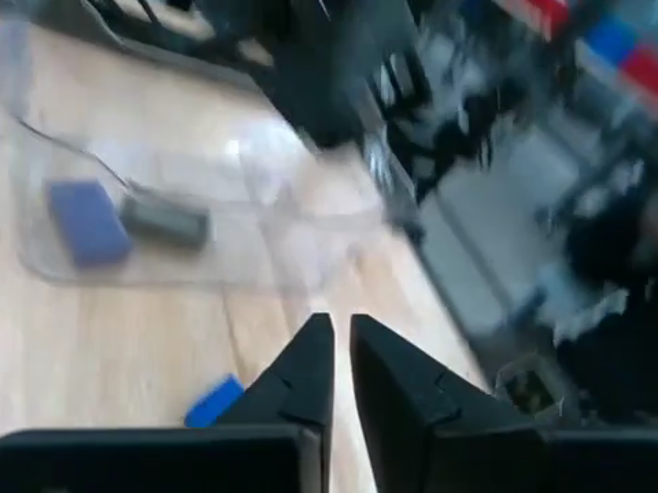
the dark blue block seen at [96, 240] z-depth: 28.9 centimeters.
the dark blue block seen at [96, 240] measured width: 4.1 centimeters.
